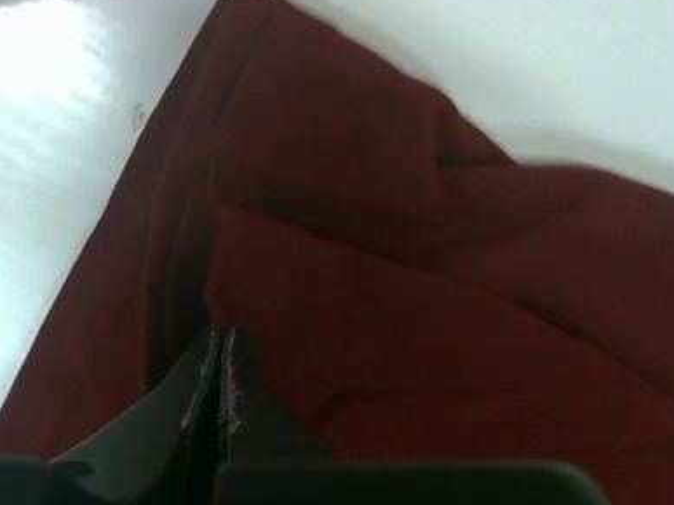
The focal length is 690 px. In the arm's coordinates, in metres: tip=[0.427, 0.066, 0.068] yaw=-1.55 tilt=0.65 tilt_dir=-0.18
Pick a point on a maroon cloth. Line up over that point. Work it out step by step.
Maroon cloth: pixel (441, 298)
Going straight down, the gripper lands at: (206, 288)
Offset right in the image ≈ 0.068 m
Offset up in the image ≈ -0.006 m
Image right, in the arm's axes = (cos(yaw), sin(yaw)) = (cos(-1.55), sin(-1.55)) = (0.021, -1.000)
Image up, in the arm's axes = (-sin(yaw), cos(yaw)) = (1.000, 0.021)
Move = offset right * image right + offset up * image up = 0.068 * (0.021, -1.000) + (-0.006) * (1.000, 0.021) = (-0.005, -0.068) m
New position = tip + move = (0.427, 0.066) + (-0.005, -0.068) = (0.422, -0.002) m
Distance to move = sqrt((-0.005)^2 + (-0.068)^2) = 0.068 m
Already lined up (within 0.02 m)? 0.068 >= 0.02, so no
